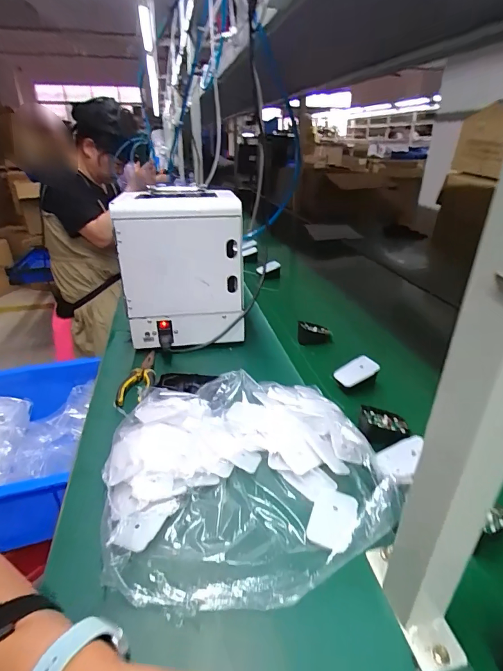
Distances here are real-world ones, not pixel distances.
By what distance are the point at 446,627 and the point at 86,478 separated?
411 millimetres

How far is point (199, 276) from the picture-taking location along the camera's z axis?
67.8 centimetres

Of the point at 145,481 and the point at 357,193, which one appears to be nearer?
the point at 145,481

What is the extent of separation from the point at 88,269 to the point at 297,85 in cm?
114.0

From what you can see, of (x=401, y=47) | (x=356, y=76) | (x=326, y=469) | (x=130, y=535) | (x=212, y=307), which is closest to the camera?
(x=130, y=535)

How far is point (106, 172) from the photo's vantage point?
4.491ft

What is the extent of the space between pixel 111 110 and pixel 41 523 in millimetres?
1228

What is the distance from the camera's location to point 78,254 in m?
1.361

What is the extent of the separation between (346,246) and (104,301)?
3.359 ft

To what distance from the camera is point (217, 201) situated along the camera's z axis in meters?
0.646

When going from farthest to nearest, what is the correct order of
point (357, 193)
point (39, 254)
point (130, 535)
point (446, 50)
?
1. point (39, 254)
2. point (357, 193)
3. point (446, 50)
4. point (130, 535)

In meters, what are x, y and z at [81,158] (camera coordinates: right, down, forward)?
(-0.608, -0.631, 1.351)

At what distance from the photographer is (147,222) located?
61.5 cm

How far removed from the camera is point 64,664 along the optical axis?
216 millimetres

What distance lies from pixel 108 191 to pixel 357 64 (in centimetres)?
96.1

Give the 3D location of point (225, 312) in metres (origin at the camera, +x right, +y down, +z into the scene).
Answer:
(-0.049, -0.043, 0.712)

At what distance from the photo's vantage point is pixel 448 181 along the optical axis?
1.967 metres

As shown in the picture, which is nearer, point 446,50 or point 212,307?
point 212,307

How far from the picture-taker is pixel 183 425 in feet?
1.646

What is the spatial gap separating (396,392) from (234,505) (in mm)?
764

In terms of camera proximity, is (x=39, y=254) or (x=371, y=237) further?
(x=39, y=254)

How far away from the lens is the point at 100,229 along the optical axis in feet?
4.180

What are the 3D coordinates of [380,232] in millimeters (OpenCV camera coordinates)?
(575, -458, 1682)
